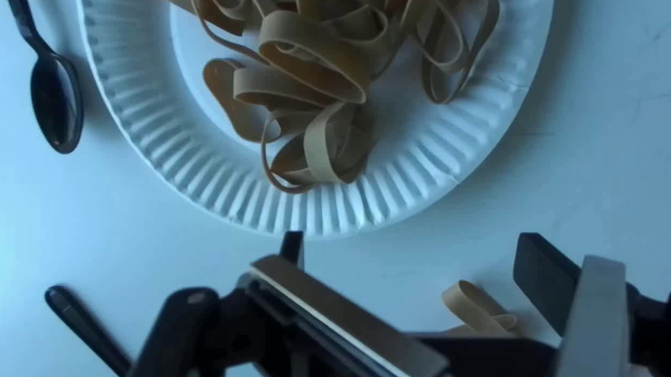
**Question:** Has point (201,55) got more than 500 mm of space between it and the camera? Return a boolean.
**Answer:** false

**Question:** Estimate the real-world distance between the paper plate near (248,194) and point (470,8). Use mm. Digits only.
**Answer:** 149

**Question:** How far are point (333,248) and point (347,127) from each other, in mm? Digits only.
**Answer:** 75

